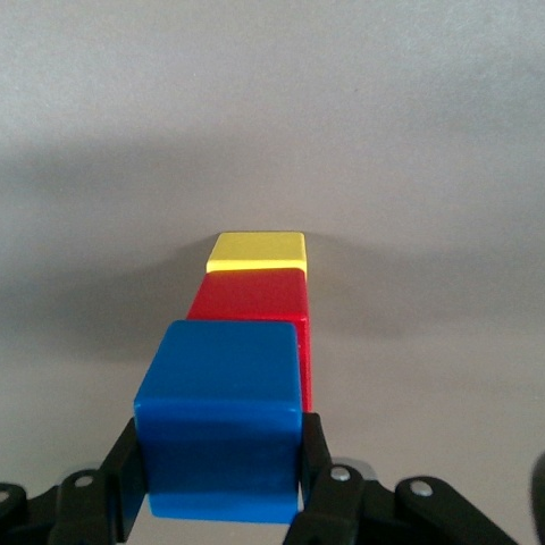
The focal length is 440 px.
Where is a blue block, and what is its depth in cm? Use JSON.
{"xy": [216, 414], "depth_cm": 12.9}
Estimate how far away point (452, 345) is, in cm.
28.0
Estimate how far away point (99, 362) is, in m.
0.306
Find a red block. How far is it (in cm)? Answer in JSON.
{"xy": [256, 299], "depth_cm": 18.7}
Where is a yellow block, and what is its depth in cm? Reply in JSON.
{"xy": [258, 251], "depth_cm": 22.8}
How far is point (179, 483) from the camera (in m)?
0.137
